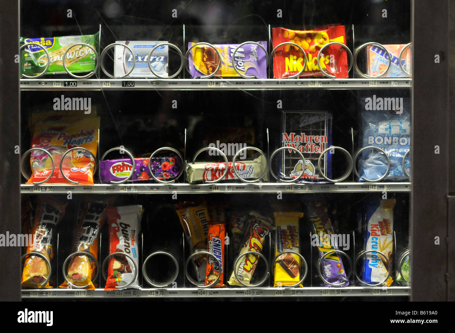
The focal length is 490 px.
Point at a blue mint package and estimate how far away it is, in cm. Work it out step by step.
Position in the image: (384, 136)
Opposite edges: (384, 179), (386, 98)
Apparent size = √((386 − 384)² + (179 − 98)²) = 81 px
Physical size ≈ 14.0 cm
Depth = focal length × physical size ÷ apparent size = 490 × 14.0 ÷ 81 = 84.7 cm
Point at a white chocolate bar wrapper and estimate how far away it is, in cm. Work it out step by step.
Position in the image: (219, 168)
Opposite edges: (187, 172), (266, 166)
Apparent size = √((266 − 187)² + (172 − 166)²) = 79 px
Physical size ≈ 13.3 cm
Depth = focal length × physical size ÷ apparent size = 490 × 13.3 ÷ 79 = 82.5 cm
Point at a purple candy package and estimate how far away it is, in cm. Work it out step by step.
Position in the image: (327, 246)
Opposite edges: (315, 203), (338, 286)
Apparent size = √((338 − 315)² + (286 − 203)²) = 86 px
Physical size ≈ 15.0 cm
Depth = focal length × physical size ÷ apparent size = 490 × 15.0 ÷ 86 = 85.5 cm
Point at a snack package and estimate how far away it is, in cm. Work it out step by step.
Position in the image: (42, 241)
Opposite edges: (33, 287), (51, 197)
Apparent size = √((51 − 33)² + (287 − 197)²) = 92 px
Physical size ≈ 15.8 cm
Depth = focal length × physical size ÷ apparent size = 490 × 15.8 ÷ 92 = 84.2 cm
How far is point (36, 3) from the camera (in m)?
0.834
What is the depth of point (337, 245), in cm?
85.0
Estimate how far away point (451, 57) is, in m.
0.727
